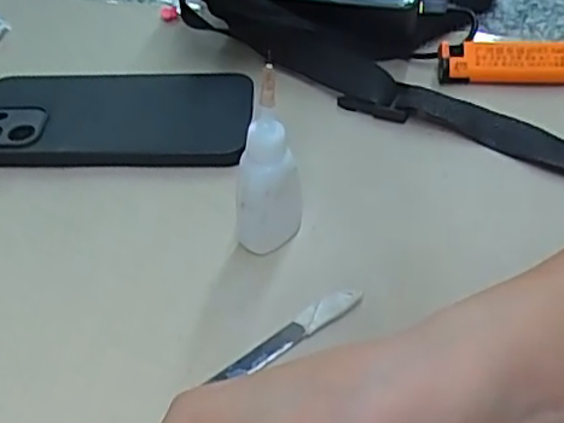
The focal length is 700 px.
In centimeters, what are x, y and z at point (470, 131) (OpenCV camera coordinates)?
(10.2, -4.4, 38.6)

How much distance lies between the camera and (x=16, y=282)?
12.65 inches

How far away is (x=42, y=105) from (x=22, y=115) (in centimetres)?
1.4

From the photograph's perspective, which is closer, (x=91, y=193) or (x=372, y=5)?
(x=91, y=193)

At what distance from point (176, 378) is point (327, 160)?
15.2cm

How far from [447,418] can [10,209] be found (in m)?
0.258

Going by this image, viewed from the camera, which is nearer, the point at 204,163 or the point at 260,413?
the point at 260,413

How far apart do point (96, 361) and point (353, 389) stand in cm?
13.9

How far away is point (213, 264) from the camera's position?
12.92 inches

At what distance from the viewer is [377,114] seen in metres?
0.402

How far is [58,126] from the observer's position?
1.300ft

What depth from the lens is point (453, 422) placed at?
0.639 feet

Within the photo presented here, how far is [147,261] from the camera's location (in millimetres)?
334

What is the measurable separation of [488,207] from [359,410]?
0.636 ft

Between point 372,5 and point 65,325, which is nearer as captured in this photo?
point 65,325

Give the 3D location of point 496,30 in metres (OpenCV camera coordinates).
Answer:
(0.141, -0.119, 0.468)

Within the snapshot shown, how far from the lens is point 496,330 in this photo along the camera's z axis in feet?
0.698

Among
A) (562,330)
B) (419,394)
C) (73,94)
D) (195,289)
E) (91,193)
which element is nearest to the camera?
(419,394)

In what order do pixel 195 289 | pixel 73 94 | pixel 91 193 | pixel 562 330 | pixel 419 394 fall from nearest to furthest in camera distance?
pixel 419 394
pixel 562 330
pixel 195 289
pixel 91 193
pixel 73 94

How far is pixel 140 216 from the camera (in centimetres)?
35.7

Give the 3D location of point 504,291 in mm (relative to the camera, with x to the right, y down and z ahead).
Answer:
(73, 26, 233)

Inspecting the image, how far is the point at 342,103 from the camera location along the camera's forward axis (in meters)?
0.414

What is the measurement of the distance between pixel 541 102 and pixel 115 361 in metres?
0.276
